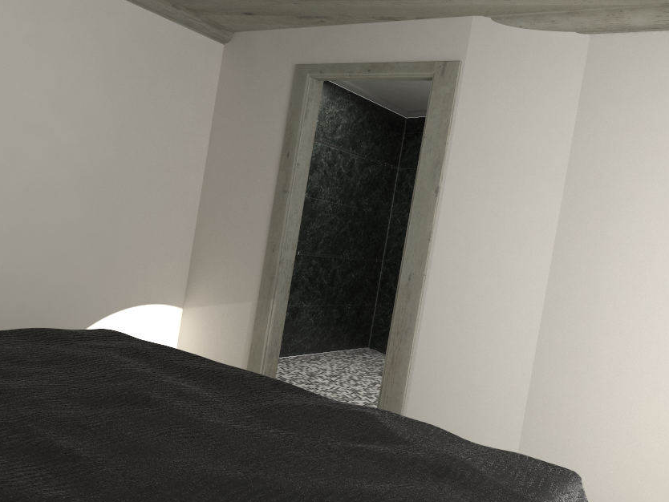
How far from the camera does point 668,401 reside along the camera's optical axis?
10.8 ft

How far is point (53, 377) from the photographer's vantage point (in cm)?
236

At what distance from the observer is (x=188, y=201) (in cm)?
585

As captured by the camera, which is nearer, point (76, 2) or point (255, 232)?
point (76, 2)

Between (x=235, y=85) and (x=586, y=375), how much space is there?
142 inches

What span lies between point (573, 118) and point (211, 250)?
3127mm

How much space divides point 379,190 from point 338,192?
0.80 metres

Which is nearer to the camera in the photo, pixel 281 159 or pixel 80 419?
pixel 80 419

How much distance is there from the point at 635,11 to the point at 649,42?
0.17m

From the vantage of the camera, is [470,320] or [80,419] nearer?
[80,419]

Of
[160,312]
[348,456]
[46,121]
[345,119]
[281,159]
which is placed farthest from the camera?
[345,119]

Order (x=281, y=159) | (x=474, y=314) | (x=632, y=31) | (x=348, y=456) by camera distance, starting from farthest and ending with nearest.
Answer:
(x=281, y=159) > (x=474, y=314) > (x=632, y=31) > (x=348, y=456)

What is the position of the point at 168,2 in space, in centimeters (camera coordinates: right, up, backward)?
(-117, 177, -527)

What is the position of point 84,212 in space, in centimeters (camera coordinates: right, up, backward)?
(-169, 26, -512)

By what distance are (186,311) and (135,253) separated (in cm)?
69

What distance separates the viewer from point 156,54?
17.7ft

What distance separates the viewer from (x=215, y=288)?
570cm

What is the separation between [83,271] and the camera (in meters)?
5.18

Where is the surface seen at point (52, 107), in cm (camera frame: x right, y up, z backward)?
(-178, 92, -481)

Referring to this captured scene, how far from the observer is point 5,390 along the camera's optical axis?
2109mm

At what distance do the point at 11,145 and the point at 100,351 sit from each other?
2.38m

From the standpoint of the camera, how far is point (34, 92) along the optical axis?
15.4 feet

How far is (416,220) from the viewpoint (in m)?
4.33
